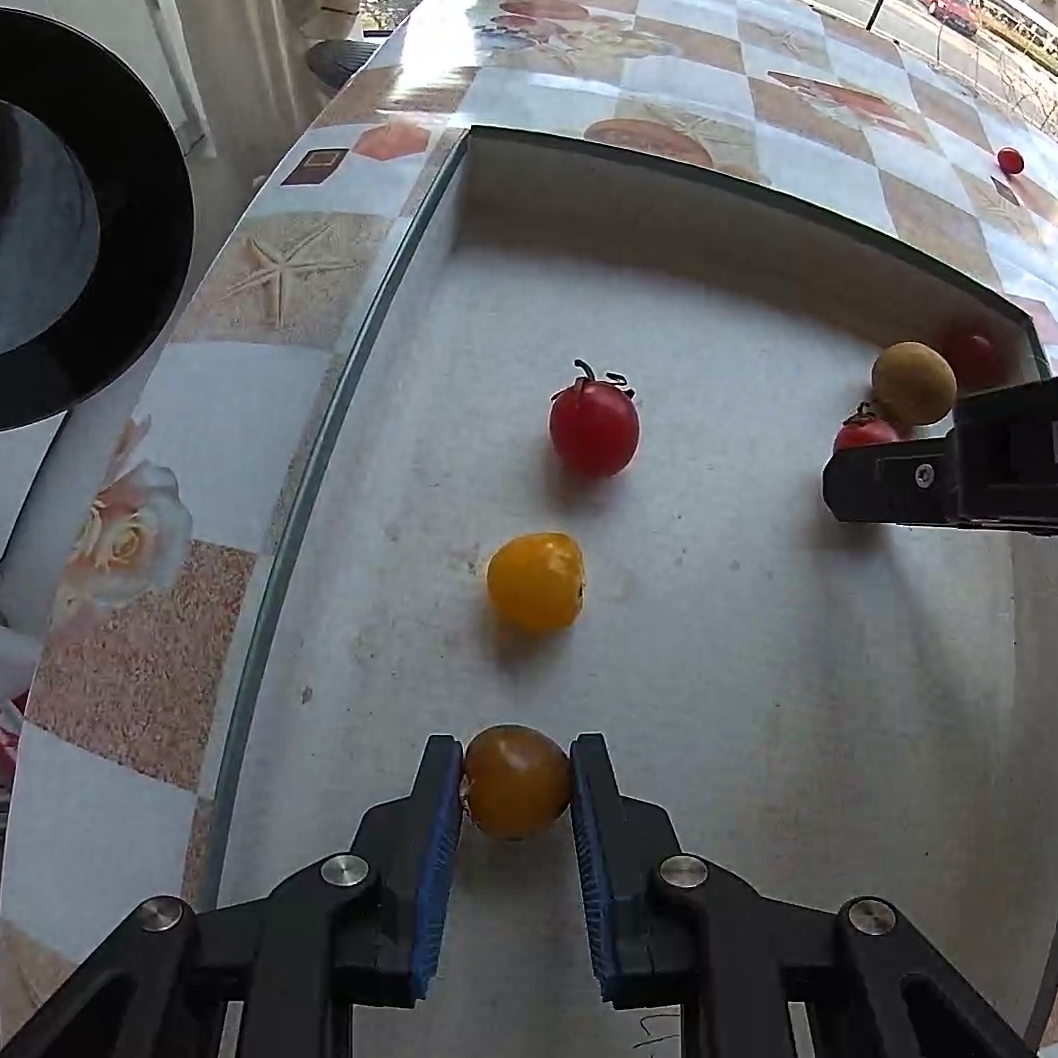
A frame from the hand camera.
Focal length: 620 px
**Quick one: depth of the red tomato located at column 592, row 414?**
0.138 meters

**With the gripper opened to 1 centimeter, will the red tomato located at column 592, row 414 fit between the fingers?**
no

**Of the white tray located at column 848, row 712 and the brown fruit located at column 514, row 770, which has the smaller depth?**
the brown fruit

